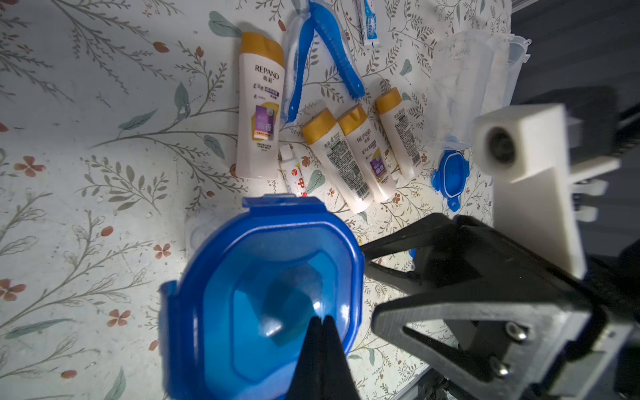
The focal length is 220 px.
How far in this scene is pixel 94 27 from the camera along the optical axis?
155 mm

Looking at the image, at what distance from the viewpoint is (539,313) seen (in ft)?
0.290

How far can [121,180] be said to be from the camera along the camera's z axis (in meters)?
0.169

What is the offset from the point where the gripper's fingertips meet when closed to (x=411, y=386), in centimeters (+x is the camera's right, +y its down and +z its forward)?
(16.6, 26.3, 30.6)

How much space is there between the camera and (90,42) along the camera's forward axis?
15.5 centimetres

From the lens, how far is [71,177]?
154 millimetres

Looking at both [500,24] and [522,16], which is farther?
[522,16]

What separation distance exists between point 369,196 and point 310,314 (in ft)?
0.644

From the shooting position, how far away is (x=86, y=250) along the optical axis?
0.528ft

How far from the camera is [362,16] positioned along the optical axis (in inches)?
10.70

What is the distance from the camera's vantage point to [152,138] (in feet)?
0.581

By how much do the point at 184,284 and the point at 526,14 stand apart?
2.773ft

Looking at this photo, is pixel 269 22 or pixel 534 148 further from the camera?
pixel 269 22

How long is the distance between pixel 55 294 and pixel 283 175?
0.616 ft

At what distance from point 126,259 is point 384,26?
378 millimetres

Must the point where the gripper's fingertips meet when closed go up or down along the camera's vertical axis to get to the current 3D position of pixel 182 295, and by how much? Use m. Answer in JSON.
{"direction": "up", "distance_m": 0.022}

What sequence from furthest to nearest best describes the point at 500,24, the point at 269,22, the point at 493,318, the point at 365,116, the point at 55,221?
the point at 500,24, the point at 365,116, the point at 269,22, the point at 55,221, the point at 493,318

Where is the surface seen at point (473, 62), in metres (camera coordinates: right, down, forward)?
(0.214, -0.178, 0.308)

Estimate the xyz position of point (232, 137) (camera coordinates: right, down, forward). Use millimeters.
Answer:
(-81, -55, 209)

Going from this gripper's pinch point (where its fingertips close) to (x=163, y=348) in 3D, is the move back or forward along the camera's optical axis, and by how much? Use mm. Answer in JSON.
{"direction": "back", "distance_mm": 23}

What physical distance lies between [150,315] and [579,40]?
85.4 centimetres

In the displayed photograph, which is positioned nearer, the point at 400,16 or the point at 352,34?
the point at 352,34

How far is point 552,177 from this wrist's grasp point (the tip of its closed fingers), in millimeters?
121

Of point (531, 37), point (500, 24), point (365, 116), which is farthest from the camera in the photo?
point (531, 37)

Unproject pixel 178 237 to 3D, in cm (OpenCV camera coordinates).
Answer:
(-12.0, 3.0, 19.1)

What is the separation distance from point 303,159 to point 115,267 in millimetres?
184

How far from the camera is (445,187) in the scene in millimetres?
398
